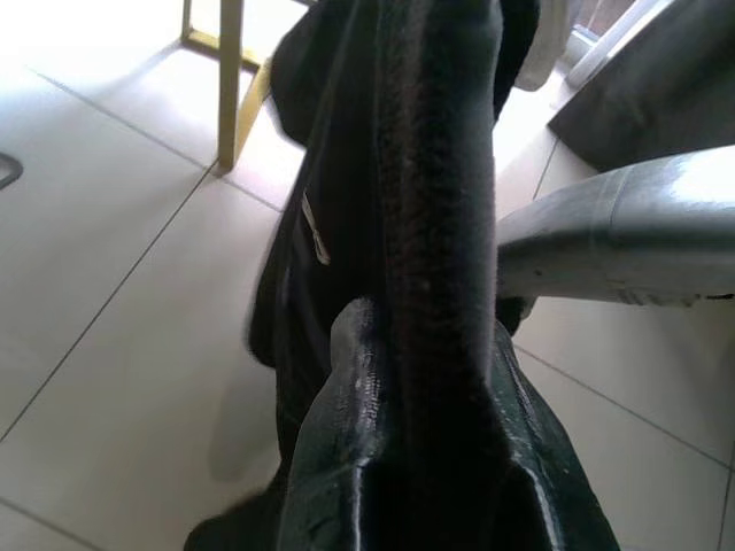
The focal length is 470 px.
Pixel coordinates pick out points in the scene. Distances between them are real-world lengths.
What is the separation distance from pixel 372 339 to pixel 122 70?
955mm

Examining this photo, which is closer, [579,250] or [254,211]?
[579,250]

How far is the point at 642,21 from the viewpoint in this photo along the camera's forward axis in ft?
3.443

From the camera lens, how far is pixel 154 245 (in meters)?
0.760

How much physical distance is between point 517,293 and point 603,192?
0.116 meters

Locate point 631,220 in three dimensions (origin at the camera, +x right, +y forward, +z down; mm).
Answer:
(155, 270, -34)

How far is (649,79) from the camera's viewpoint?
3.062 feet

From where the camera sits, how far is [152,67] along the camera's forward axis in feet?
2.767

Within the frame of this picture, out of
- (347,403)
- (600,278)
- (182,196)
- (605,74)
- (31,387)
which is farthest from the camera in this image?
(605,74)

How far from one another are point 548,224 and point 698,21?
0.830m

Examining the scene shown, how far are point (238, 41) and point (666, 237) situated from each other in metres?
0.560

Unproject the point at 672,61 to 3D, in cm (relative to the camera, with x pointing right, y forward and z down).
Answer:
(59.7, 89.4, -42.6)

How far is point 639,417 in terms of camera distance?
84.6 cm

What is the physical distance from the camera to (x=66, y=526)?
0.619 meters

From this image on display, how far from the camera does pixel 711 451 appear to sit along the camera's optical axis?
0.852m

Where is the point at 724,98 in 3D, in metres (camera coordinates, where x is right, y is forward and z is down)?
(0.673, 0.863, -0.341)

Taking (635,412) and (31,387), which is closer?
(31,387)

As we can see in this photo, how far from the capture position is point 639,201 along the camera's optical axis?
0.269 metres

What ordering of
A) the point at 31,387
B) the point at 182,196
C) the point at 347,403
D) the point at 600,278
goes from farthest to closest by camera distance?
the point at 182,196 > the point at 31,387 > the point at 600,278 > the point at 347,403

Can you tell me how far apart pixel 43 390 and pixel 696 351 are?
1142mm

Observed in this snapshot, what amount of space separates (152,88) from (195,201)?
23.3 centimetres

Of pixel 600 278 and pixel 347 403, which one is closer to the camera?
pixel 347 403

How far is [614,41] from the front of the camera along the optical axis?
3.578 ft
